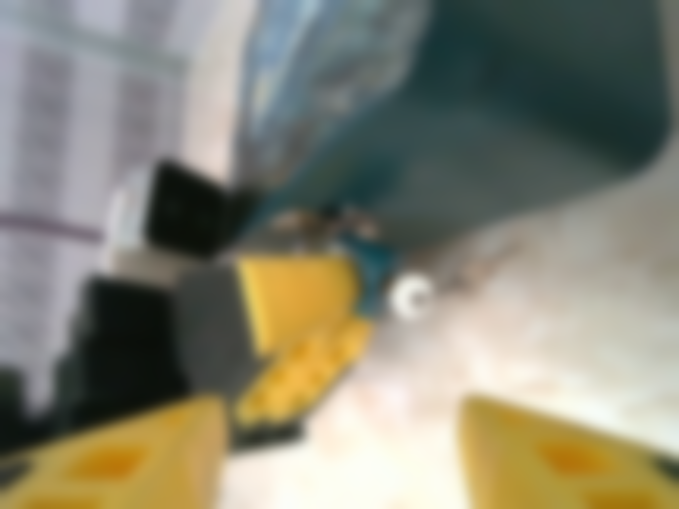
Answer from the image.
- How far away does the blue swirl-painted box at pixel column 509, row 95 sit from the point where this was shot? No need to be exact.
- From the viewpoint of this photo, the blue swirl-painted box at pixel column 509, row 95 is 8 cm away.
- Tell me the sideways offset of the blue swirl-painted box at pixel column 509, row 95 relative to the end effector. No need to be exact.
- The sideways correction needed to align the end effector with the blue swirl-painted box at pixel column 509, row 95 is 3 cm right.
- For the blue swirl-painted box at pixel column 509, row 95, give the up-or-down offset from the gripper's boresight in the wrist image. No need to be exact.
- Relative to where the jaws point in the wrist view, the blue swirl-painted box at pixel column 509, row 95 is 7 cm up.
